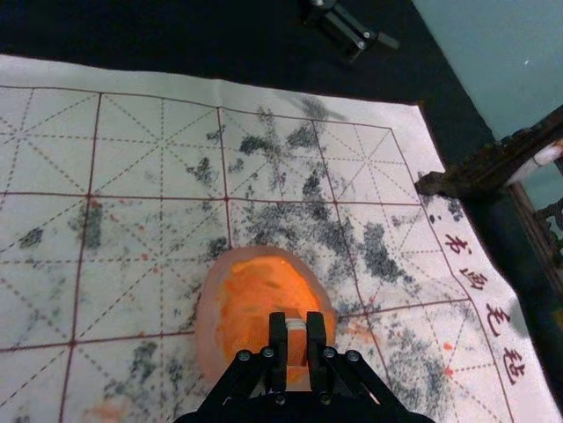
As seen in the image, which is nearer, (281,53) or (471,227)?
(471,227)

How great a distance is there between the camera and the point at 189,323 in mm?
223

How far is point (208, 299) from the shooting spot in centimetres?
22.0

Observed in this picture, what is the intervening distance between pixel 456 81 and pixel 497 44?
6.1 cm

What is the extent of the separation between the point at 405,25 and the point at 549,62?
8.30 inches

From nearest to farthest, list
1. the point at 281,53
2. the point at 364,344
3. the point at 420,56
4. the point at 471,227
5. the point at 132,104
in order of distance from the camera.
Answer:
the point at 364,344 < the point at 132,104 < the point at 471,227 < the point at 281,53 < the point at 420,56

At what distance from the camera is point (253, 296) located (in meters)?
0.231

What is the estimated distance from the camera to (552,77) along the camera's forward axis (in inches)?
15.21

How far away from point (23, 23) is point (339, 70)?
1.044 feet

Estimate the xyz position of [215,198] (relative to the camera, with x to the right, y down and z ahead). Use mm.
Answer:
(-50, -10, 275)

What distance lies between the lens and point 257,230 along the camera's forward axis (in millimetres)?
272

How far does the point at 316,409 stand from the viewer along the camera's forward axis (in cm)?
9.6

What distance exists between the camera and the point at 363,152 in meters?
0.355

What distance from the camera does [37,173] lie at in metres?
0.241

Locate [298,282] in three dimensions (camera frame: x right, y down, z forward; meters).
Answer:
(0.013, 0.049, 0.242)

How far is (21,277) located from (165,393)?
0.111 m

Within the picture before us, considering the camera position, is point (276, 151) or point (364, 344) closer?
point (364, 344)

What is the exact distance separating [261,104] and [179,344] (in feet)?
0.766

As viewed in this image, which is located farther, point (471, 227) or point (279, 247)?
point (471, 227)

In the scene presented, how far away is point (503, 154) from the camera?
304 millimetres

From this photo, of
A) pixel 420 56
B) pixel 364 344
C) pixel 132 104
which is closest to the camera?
pixel 364 344

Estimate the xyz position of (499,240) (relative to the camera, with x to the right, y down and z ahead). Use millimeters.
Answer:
(222, 29, 347)

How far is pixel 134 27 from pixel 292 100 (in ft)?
0.567
